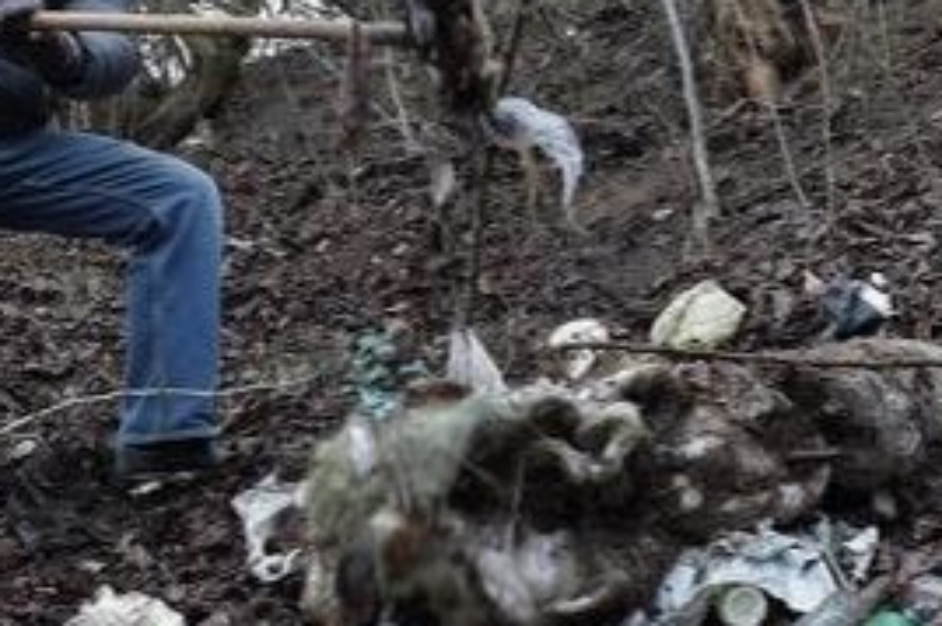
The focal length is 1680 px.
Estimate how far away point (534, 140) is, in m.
3.295
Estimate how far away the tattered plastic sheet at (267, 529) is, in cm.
385.2
